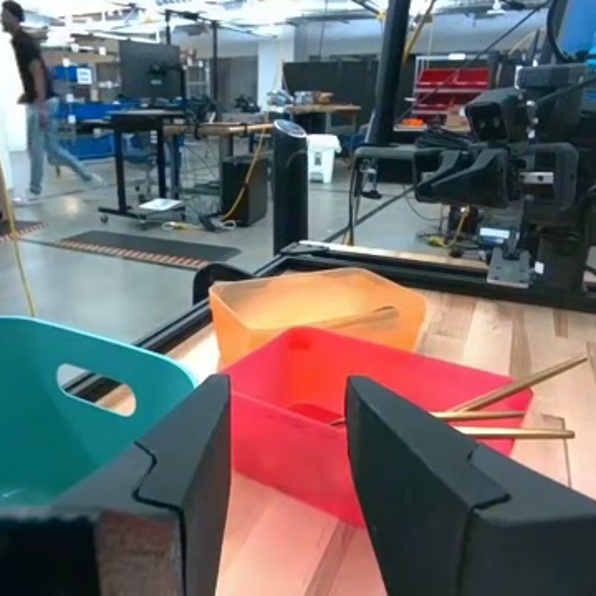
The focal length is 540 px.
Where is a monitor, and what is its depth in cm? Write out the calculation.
Pixel: (149, 60)
Edges: (121, 71), (181, 71)
Span in pixels = 181 - 121 = 60 px
Actual span ≈ 51.4 cm
Distance from the camera = focal length · actual span / span in pixels = 540 · 51.4 / 60 = 462.6 cm
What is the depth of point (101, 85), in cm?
592.6
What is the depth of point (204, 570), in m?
0.071
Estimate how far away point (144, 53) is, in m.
4.585
